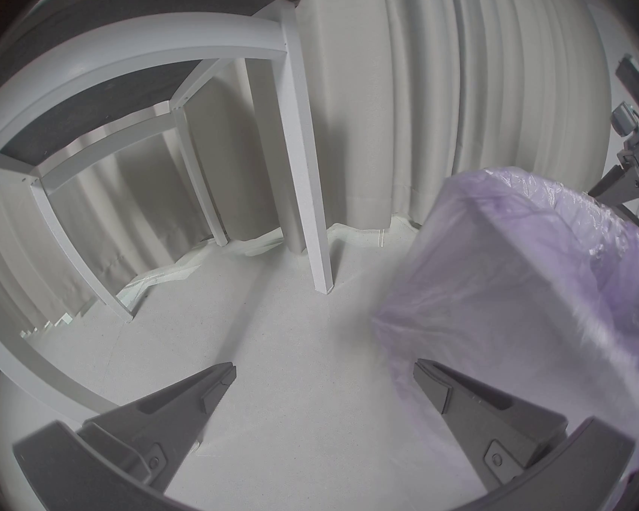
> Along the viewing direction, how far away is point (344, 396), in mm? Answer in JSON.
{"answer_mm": 213}
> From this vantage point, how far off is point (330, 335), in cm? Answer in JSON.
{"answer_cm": 29.1}
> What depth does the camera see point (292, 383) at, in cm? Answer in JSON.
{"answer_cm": 23.5}
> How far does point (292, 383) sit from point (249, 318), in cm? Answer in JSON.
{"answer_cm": 15.0}
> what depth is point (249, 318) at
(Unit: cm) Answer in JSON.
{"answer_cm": 33.6}
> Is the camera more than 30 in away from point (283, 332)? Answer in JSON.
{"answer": false}
